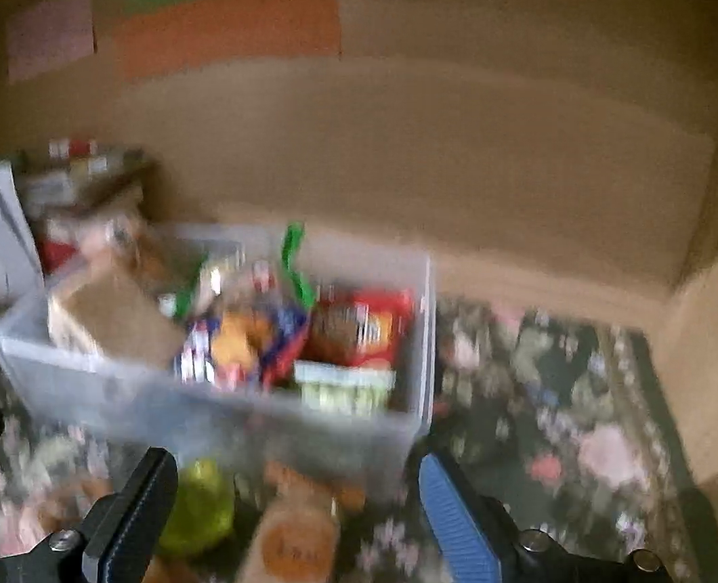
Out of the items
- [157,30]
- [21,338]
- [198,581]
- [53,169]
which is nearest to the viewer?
[198,581]

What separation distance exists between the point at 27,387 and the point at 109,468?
7.9 cm

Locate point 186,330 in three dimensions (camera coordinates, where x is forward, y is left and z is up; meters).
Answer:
(0.231, 0.101, -0.022)

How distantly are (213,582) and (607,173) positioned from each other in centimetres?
37.4

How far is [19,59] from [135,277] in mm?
355

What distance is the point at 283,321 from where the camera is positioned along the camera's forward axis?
237mm

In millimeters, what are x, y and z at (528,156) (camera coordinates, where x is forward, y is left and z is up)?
(294, -132, 106)

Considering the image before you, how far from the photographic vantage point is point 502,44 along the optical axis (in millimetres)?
253

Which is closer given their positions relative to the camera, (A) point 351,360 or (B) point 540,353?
(A) point 351,360

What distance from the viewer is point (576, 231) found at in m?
0.31

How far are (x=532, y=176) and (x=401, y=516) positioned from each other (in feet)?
0.85

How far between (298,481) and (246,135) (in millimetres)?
275

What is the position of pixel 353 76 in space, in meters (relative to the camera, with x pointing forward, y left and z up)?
(0.290, -0.001, 0.164)

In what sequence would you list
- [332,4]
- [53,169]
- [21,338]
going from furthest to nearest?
[53,169], [332,4], [21,338]

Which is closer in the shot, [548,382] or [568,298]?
[548,382]

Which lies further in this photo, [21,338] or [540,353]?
[540,353]

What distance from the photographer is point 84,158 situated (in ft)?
1.06

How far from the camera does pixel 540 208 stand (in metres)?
0.31

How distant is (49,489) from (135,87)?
339 millimetres

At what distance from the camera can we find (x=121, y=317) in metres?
0.20

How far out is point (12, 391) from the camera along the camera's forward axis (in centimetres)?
23.2

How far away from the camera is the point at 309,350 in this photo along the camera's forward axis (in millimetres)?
253

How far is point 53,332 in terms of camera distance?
0.19m
